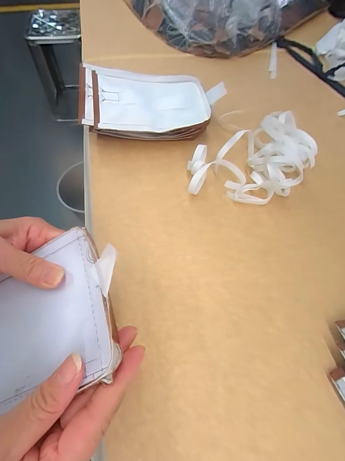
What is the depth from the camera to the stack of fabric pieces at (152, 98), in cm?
38.3
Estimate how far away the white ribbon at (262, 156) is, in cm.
33.2
